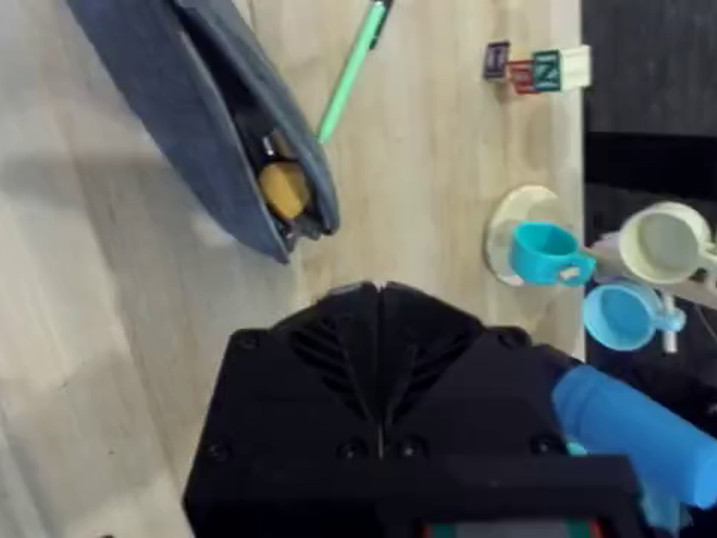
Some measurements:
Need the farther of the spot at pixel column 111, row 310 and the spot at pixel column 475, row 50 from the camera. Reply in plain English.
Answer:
The spot at pixel column 475, row 50 is further.
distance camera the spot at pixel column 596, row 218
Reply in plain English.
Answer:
Roughly 1779 mm.
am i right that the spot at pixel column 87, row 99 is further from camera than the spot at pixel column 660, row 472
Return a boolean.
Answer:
false
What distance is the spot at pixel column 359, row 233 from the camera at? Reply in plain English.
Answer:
Estimated at 455 mm.
